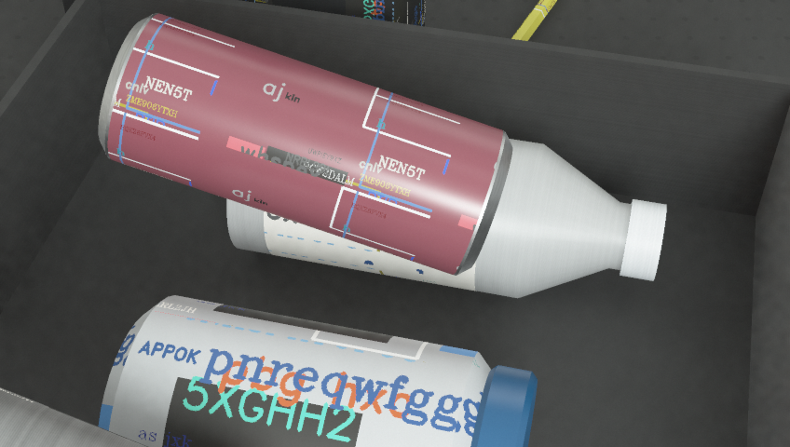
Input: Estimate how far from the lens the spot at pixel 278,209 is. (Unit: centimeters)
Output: The depth is 39.8 cm.
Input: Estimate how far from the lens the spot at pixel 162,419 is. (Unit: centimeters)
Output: The depth is 35.6 cm.
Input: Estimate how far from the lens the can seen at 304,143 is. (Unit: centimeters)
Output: The depth is 38.2 cm.
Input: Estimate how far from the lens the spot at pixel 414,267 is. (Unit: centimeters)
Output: The depth is 45.3 cm.
